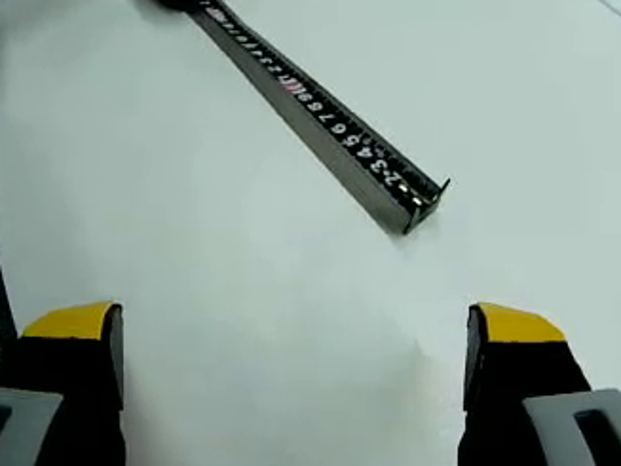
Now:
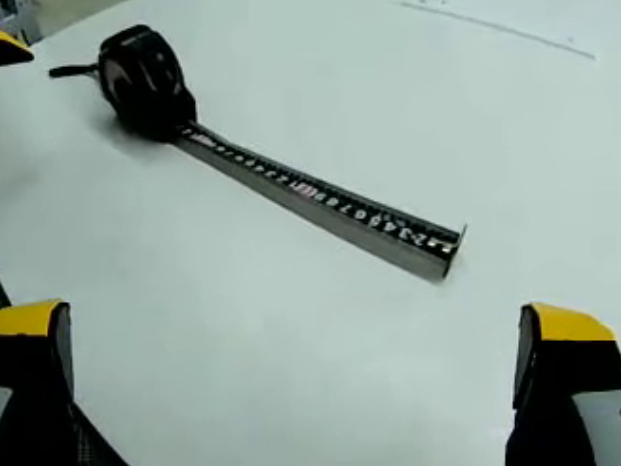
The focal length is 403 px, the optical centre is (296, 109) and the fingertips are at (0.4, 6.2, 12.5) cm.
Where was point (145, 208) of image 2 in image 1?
[143, 69]
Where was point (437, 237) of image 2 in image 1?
[412, 182]
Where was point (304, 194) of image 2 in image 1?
[290, 91]
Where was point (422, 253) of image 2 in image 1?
[388, 196]
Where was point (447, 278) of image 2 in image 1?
[409, 234]
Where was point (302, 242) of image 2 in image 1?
[275, 143]
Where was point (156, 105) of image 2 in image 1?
out of view
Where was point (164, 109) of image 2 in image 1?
out of view
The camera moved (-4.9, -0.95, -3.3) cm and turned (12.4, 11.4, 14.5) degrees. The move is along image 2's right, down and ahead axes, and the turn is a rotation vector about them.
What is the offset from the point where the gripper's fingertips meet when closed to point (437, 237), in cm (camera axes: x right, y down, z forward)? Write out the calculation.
Match in image 1: (412, 182)
Lens distortion: too large to triangulate
Estimated depth ~ 21.1 cm
Right of the camera ~ 8.0 cm
Down from the camera ~ 7.3 cm
Offset = (right, down, depth) - fingertips = (8.0, 7.3, 21.1) - (0.4, 6.2, 12.5) = (7.6, 1.1, 8.6) cm
Would the fingertips close on that exact spot? no
